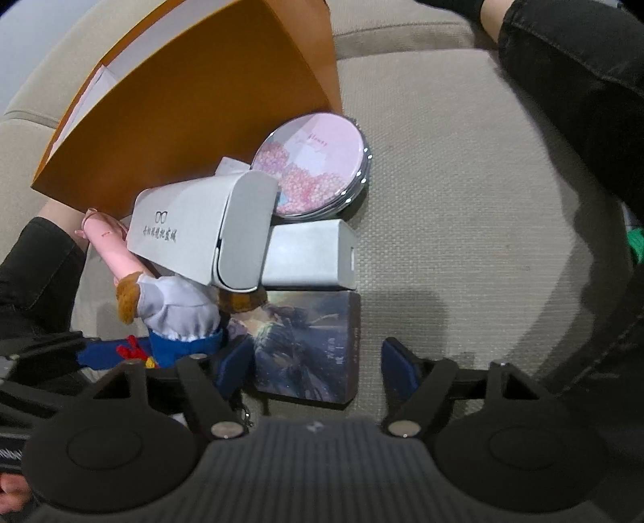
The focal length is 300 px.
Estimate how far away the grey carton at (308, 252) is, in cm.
14.3
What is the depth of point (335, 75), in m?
0.20
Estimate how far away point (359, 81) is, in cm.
20.9
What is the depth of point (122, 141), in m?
0.16
